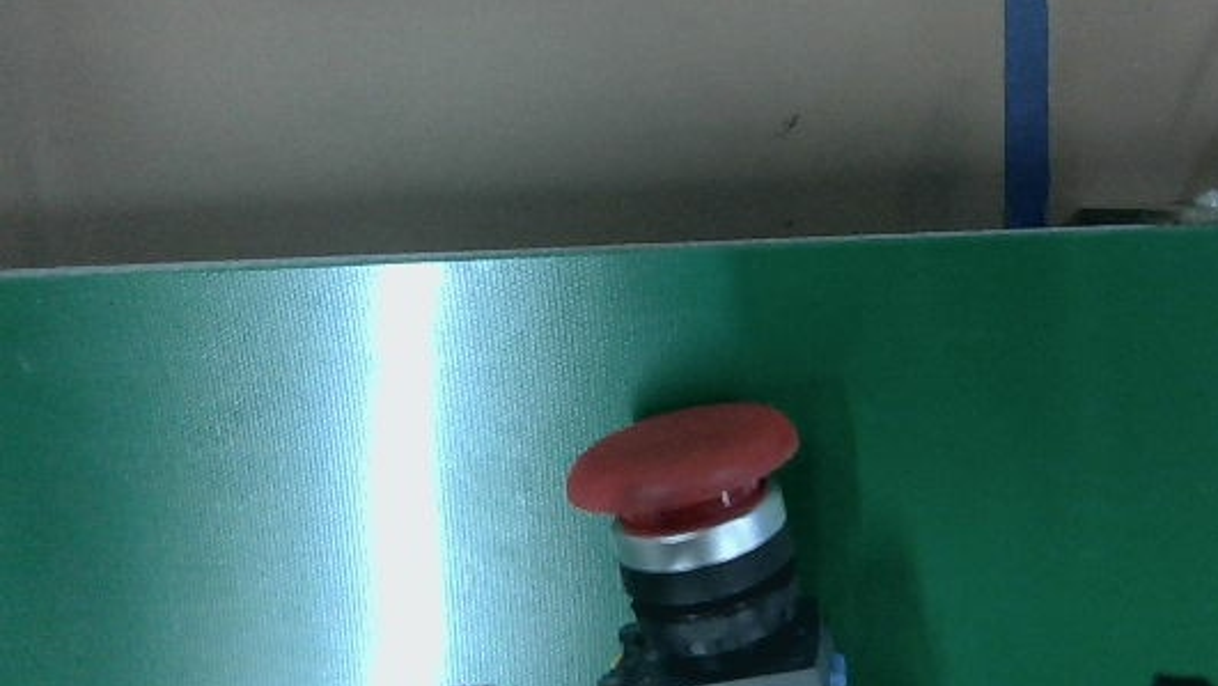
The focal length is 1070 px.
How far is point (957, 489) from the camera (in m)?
0.192
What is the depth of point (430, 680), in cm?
20.7
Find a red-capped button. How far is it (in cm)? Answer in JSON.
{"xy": [684, 471], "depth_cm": 17.6}
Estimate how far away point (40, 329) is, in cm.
20.8
